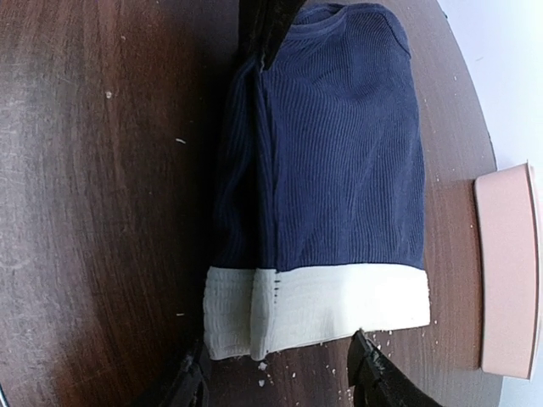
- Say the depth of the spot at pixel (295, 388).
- 11.8cm.
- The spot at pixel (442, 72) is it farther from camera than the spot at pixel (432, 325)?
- Yes.
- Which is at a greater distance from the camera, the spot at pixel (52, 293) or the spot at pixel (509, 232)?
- The spot at pixel (509, 232).
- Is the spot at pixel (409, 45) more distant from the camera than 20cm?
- Yes.
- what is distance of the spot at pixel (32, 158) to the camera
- 7.1cm.
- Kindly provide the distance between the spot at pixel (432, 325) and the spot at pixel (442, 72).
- 32.9cm.
